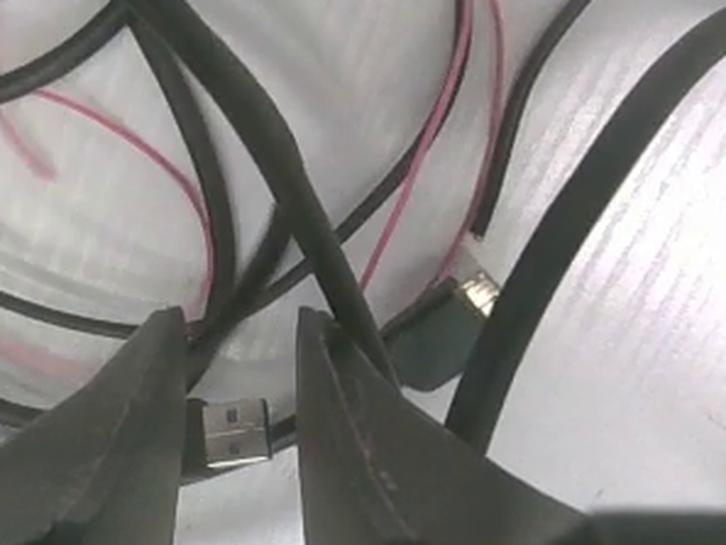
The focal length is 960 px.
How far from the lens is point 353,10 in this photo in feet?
0.62

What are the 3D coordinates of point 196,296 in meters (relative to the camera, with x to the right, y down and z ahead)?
(-0.035, 0.004, 0.200)

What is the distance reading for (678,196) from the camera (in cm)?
19.1

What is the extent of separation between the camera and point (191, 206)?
7.76 inches

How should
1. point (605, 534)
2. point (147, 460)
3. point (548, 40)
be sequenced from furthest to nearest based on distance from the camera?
point (548, 40) → point (147, 460) → point (605, 534)

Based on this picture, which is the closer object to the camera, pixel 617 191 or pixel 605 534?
pixel 605 534

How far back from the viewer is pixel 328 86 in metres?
0.19

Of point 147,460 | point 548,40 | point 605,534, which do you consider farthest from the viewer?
point 548,40

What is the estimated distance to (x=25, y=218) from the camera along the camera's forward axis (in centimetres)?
20.0

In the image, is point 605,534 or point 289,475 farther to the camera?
point 289,475

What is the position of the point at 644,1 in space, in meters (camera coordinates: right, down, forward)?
(0.053, -0.052, 0.186)

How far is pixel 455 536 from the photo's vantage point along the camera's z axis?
72 mm

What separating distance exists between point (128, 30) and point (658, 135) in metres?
0.11

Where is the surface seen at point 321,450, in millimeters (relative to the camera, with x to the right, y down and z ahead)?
(-5, 19, 107)

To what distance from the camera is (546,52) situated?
0.19m

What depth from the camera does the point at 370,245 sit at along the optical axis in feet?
0.64

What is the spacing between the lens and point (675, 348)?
0.644 ft

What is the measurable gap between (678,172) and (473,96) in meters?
0.04

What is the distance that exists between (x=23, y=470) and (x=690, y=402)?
14.8 cm

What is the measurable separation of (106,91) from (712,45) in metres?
0.12

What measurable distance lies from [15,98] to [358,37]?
7.4 cm

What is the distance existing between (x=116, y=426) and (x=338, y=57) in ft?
0.37

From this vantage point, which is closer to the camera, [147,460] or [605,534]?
[605,534]
